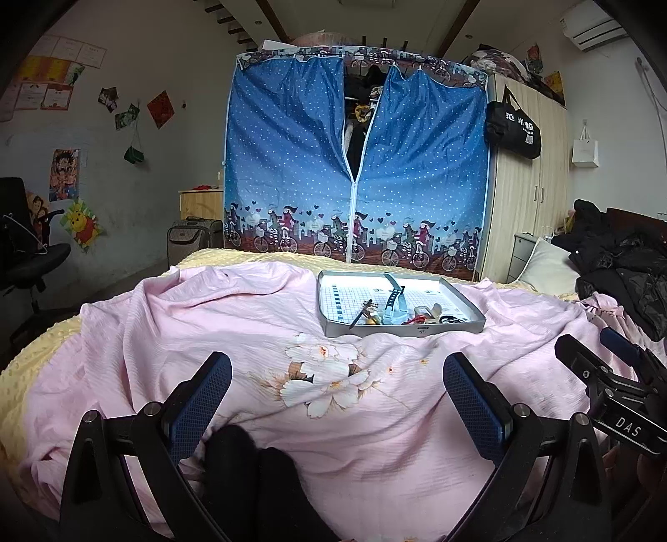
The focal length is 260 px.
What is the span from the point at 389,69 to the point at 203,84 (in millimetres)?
2418

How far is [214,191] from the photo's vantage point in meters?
1.505

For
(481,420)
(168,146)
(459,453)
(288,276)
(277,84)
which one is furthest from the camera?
(168,146)

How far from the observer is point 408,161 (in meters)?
1.206

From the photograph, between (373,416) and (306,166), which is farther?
(306,166)

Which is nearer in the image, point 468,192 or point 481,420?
point 481,420

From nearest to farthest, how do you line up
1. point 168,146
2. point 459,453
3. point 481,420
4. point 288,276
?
point 481,420
point 459,453
point 288,276
point 168,146

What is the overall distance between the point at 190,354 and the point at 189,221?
1.531 metres

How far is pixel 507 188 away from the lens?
1.210 metres

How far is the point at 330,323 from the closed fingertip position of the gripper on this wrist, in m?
0.307

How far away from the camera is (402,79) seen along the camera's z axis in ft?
3.462

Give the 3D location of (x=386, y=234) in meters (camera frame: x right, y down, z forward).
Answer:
(0.267, -0.245, 1.306)

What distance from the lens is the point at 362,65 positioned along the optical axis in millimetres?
1087

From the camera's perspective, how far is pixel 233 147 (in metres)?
1.253

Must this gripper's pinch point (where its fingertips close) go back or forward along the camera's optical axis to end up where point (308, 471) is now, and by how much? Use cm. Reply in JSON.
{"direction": "forward", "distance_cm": 6.6}

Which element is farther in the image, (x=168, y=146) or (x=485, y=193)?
(x=168, y=146)

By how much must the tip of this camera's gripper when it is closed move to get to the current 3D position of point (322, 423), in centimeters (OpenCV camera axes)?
(-1.3, 11.4, 10.8)

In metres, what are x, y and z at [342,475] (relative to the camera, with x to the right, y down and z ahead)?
(0.007, 0.186, 0.193)

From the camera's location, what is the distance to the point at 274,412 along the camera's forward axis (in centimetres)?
22.9

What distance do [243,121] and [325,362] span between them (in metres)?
1.457

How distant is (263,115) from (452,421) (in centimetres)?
154.2

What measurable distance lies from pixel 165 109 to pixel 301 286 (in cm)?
259.6

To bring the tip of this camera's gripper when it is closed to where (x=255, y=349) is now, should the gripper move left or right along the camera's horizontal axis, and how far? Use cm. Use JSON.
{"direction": "left", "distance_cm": 9.7}

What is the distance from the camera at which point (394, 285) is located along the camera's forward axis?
49.6 cm

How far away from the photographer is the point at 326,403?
0.841 feet

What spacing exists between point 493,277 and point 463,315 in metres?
1.111

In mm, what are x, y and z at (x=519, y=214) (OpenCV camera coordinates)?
(1140, -412, 1247)
